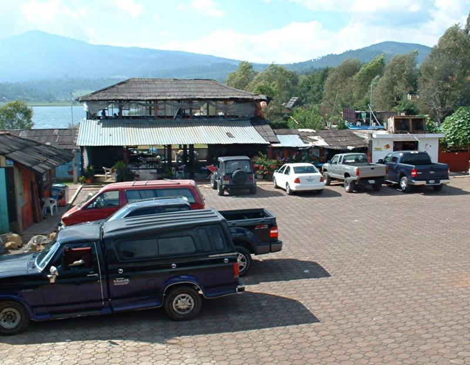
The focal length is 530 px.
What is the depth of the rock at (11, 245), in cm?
1443.8
